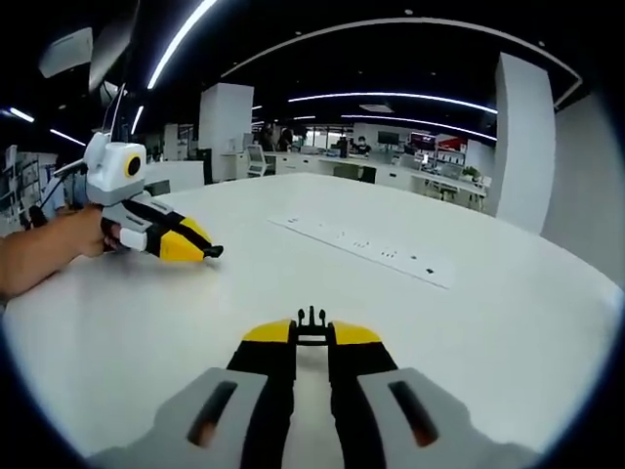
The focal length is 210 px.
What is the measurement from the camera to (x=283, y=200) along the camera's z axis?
482 millimetres

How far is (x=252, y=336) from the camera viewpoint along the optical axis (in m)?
0.088

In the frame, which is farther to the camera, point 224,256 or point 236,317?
point 224,256

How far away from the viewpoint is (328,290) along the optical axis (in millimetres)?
193

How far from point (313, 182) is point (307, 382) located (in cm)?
70.5

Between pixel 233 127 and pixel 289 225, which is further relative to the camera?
pixel 233 127

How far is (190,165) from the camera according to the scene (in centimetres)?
175.6

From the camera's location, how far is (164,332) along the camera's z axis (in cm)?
12.0

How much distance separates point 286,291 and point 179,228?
14.9 cm

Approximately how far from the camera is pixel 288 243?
0.918 feet

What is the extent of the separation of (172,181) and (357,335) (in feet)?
7.159

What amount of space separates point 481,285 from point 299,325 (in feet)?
0.773

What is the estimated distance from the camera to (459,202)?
321.9cm

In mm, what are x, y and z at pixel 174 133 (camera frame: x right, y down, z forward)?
(-3875, -2842, 4349)

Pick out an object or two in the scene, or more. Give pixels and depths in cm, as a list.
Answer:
- long white power strip [361,251]: 26.8 cm

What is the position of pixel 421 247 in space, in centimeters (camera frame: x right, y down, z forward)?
(16.9, 2.1, 28.8)

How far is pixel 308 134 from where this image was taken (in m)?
4.933

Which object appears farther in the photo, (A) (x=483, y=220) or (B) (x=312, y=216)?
(A) (x=483, y=220)
